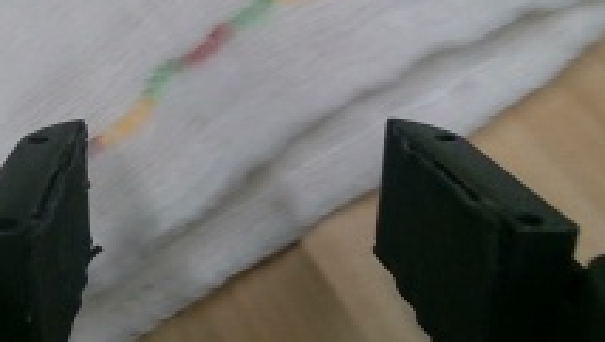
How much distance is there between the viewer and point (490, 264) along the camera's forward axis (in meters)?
0.073

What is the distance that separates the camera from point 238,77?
139mm

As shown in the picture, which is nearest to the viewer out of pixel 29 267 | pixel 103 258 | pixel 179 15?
pixel 29 267

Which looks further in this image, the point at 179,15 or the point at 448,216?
the point at 179,15

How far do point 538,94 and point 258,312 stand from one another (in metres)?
0.083

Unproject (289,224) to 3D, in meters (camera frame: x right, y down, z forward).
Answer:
(-0.003, 0.011, 0.129)

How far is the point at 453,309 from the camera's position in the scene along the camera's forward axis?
3.15 inches

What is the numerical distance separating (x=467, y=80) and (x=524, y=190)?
0.251 ft

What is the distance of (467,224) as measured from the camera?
76mm

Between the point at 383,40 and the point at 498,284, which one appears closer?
the point at 498,284

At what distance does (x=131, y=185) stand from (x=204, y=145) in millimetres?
18

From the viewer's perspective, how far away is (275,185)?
0.132 meters

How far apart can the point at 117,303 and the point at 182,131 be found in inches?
1.53

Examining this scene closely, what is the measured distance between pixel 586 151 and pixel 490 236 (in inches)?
3.49

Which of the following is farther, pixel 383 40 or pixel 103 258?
pixel 383 40

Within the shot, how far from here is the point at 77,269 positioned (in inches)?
3.22

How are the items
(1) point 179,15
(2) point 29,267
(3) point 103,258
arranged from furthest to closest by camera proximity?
(1) point 179,15 > (3) point 103,258 > (2) point 29,267

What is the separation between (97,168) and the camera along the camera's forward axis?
0.124 metres

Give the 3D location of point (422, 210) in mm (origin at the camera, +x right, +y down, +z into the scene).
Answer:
(15, 5, 86)

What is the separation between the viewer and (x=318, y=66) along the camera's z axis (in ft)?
0.467

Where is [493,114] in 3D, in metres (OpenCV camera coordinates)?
(0.042, -0.013, 0.149)

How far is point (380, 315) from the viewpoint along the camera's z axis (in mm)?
127

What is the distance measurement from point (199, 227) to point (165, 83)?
0.112ft
